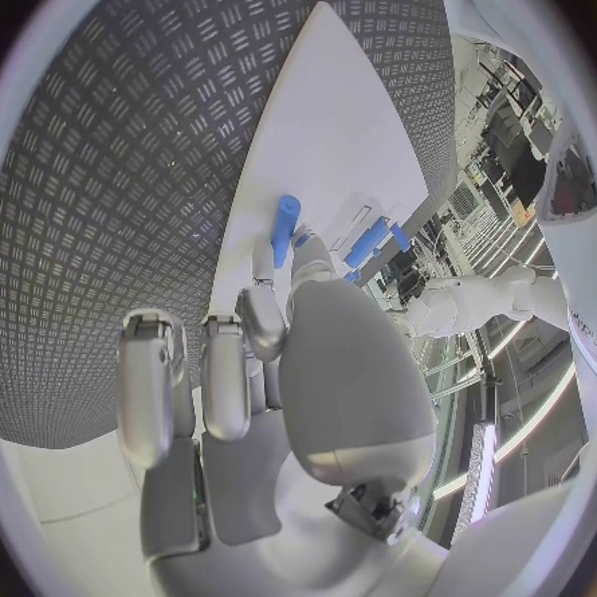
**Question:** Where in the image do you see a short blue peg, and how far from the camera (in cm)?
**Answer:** (285,228), 11.5 cm

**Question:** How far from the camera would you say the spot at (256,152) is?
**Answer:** Approx. 7.6 cm.

